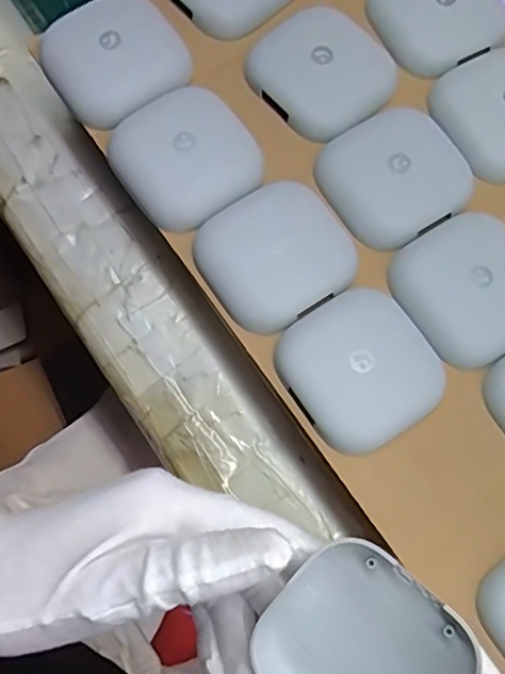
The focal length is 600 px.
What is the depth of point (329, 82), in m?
0.290
